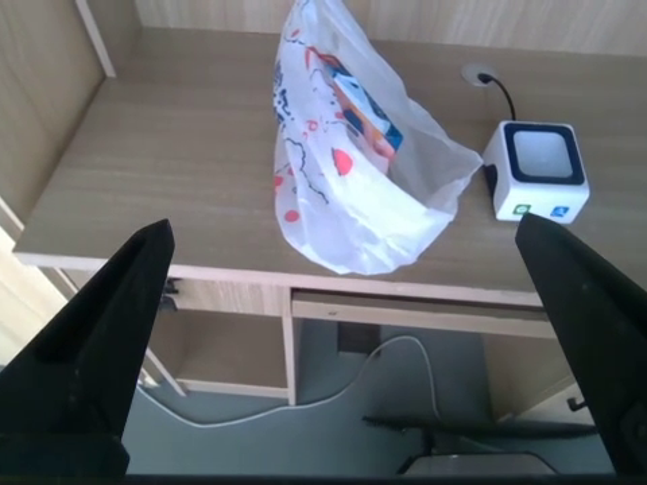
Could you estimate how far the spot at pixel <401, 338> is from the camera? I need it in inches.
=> Approx. 47.6 inches.
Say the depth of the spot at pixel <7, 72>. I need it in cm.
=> Approx. 49.0 centimeters.
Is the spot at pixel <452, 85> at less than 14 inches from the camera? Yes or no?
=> No.
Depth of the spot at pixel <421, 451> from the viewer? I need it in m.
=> Approx. 1.050 meters.
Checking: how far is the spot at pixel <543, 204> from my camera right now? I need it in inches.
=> Approx. 21.1 inches.
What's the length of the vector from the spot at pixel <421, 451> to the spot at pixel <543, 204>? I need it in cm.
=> Approx. 74.5 centimeters.
